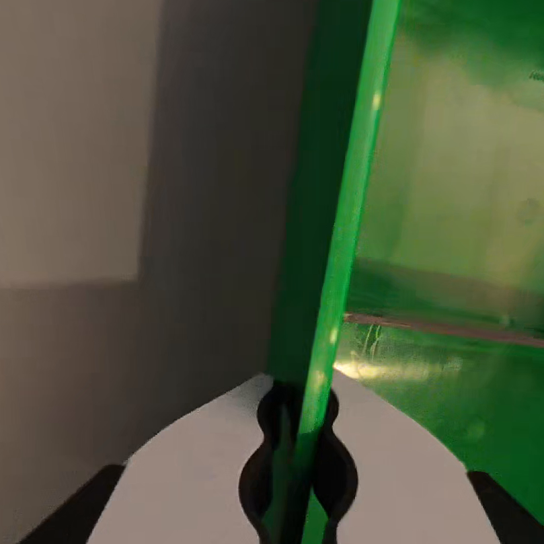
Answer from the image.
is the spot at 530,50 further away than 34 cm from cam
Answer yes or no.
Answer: No
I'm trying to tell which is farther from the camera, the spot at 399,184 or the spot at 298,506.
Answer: The spot at 399,184
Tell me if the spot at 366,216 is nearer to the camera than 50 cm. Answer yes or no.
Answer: Yes
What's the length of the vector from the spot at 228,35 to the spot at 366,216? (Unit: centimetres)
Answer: 7.1 cm
